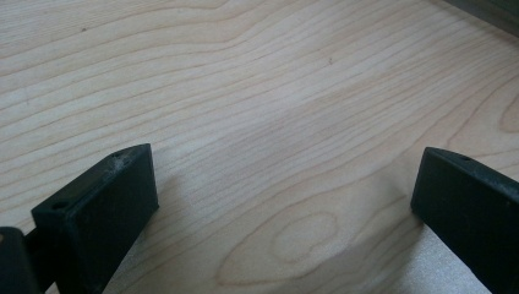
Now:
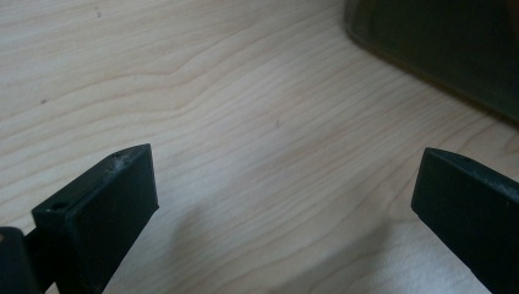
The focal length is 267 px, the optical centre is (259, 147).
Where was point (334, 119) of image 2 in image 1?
[389, 59]
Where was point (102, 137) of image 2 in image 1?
[148, 66]
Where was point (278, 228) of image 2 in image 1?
[337, 158]
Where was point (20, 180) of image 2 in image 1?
[65, 103]
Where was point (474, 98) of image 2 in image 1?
out of view
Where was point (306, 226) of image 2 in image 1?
[366, 157]
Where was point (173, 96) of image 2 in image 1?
[220, 29]
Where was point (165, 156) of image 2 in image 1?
[216, 86]
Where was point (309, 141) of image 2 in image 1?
[364, 78]
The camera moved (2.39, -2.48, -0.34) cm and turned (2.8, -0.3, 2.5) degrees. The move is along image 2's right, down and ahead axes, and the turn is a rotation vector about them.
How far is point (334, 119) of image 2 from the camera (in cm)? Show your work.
Match in image 1: (389, 59)
Lens distortion: small
Corrected for the turn = (389, 59) rotated by (-2.8, 0.3, -2.5) degrees = (385, 68)
Parallax in x = 385 − 334 = 51 px
Pixels from centre = 385 − 259 = 126 px
Depth = (focal length × move right − pixels from centre × move ahead) ÷ parallax = (267 × 2.39 − 126 × (-0.34)) ÷ 51 = (638.13 − (-42.84)) ÷ 51 = 680.97 ÷ 51 = 13.4 cm
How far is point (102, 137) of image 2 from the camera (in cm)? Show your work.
Match in image 1: (148, 66)
Lens distortion: small
Corrected for the turn = (148, 66) rotated by (-2.8, 0.3, -2.5) degrees = (148, 85)
Parallax in y = 85 − 137 = -52 px
Pixels from centre = 85 − 147 = -62 px
Depth = (focal length × move down − pixels from centre × move ahead) ÷ parallax = (267 × (-2.48) − (-62) × (-0.34)) ÷ (-52) = (-662.16 − 21.08) ÷ (-52) = -683.24 ÷ (-52) = 13.1 cm
